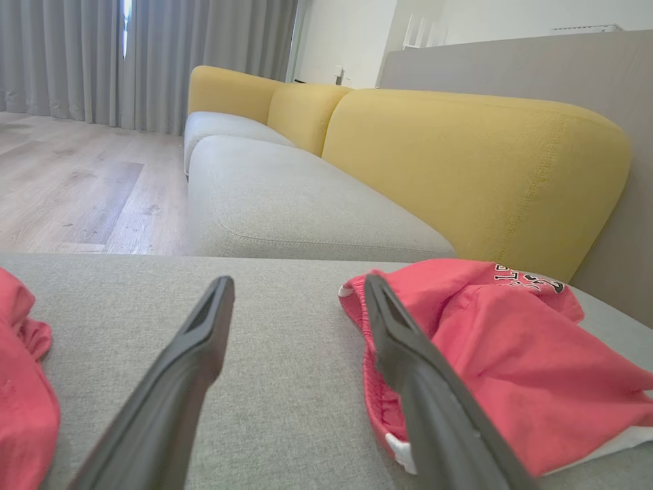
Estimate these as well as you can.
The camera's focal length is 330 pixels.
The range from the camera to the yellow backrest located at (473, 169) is 83 centimeters.
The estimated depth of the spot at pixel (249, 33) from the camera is 318 centimeters.
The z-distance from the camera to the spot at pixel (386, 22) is 179 centimeters.
